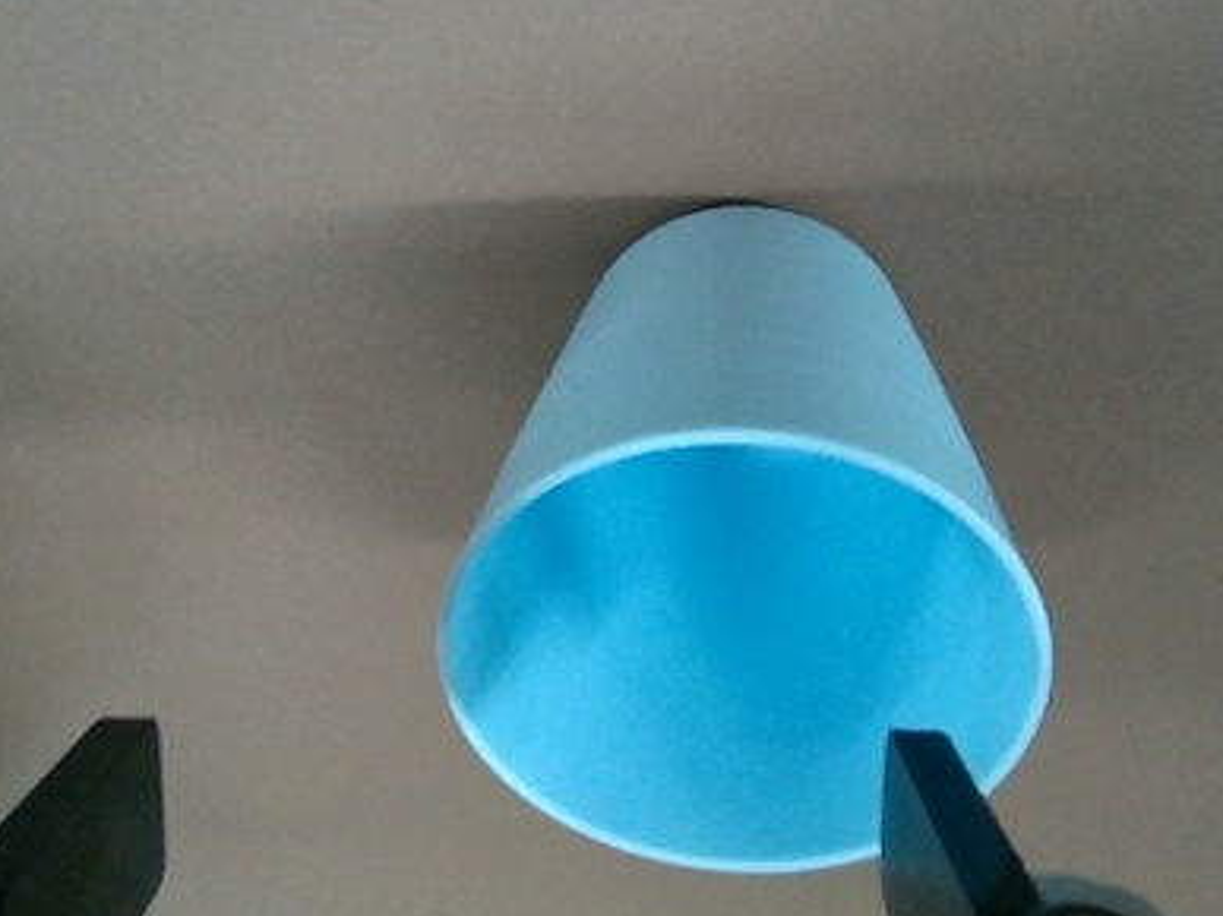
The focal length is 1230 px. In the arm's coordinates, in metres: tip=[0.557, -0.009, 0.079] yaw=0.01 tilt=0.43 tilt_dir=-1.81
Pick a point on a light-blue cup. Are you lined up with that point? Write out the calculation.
Light-blue cup: at (741, 563)
Going straight down, the gripper lands at: (536, 734)
Offset right in the image ≈ 0.029 m
Offset up in the image ≈ -0.009 m (measured in the arm's xy plane; from this camera angle, the point appears above the landing spot)
Image right, in the arm's axes = (cos(yaw), sin(yaw)) = (cos(0.01), sin(0.01)) = (1.000, 0.010)
Image up, in the arm's axes = (-sin(yaw), cos(yaw)) = (-0.010, 1.000)
Move = offset right × image right + offset up × image up = 0.029 × (1.000, 0.010) + (-0.009) × (-0.010, 1.000) = (0.029, -0.009) m
Goal = tip + move = (0.557, -0.009) + (0.029, -0.009) = (0.586, -0.018) m
Length of the move = √(0.029² + (-0.009)²) = 0.030 m
Lined up (within 0.02 m)? 0.030 ≥ 0.02, so no
